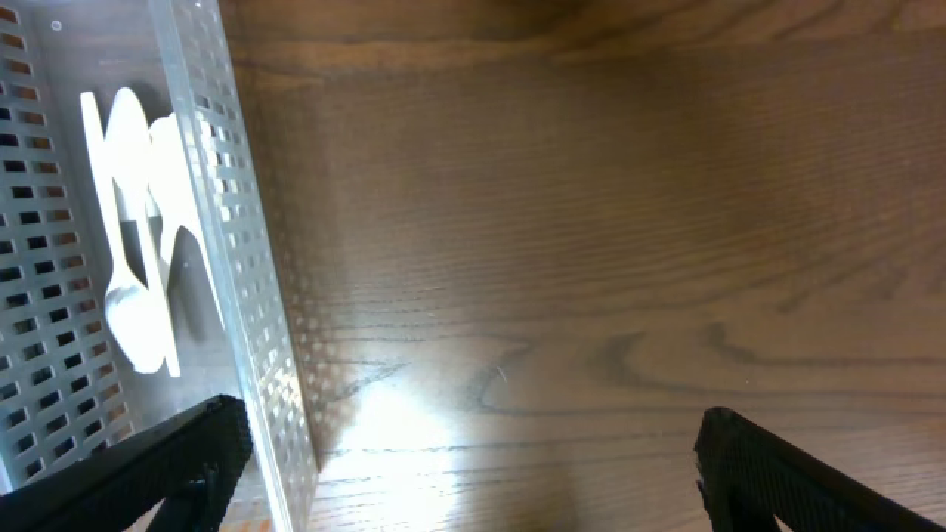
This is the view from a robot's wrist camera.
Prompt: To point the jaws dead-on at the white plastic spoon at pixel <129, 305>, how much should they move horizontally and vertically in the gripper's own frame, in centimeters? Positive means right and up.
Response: -20, -7

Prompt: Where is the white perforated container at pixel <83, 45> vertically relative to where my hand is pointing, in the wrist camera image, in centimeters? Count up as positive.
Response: 7

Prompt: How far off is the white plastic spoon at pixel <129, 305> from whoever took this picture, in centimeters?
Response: 28

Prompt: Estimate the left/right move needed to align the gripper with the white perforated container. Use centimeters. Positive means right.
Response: -22

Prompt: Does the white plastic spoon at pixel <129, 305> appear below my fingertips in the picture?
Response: no

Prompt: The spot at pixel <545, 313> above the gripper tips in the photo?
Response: yes

